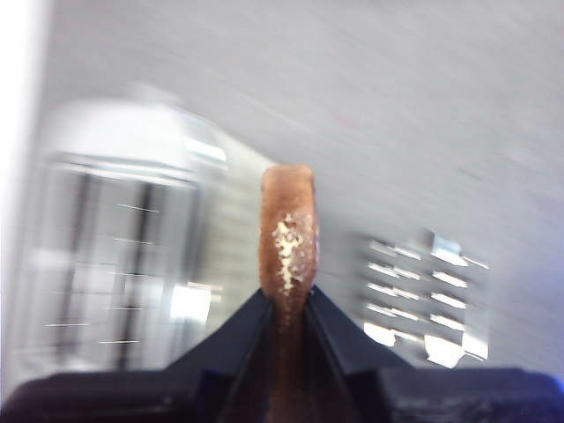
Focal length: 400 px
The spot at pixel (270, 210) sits 11cm from the camera.
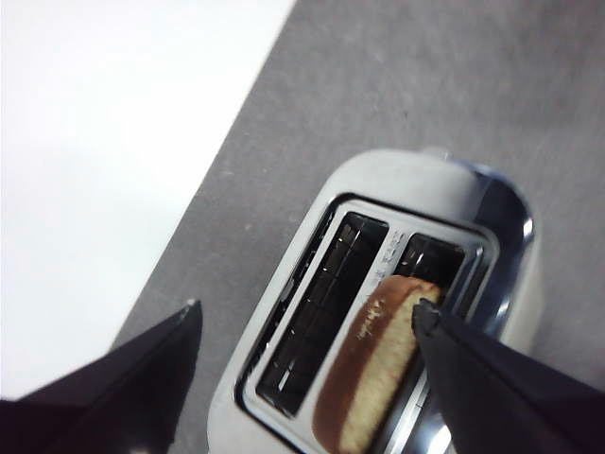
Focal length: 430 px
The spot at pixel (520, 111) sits 47cm from the camera.
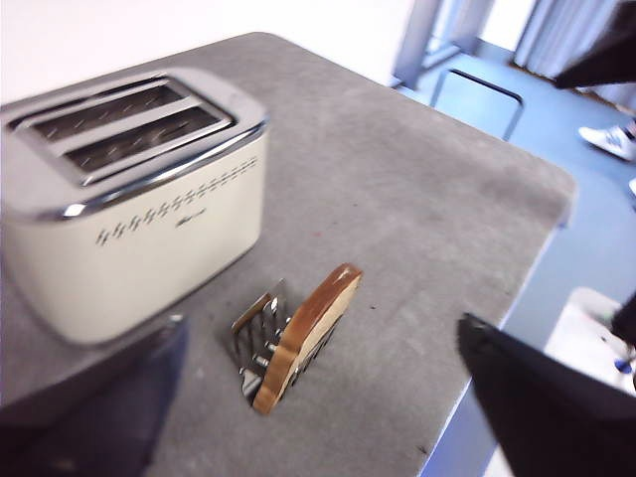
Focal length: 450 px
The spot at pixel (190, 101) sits 45cm from the camera.
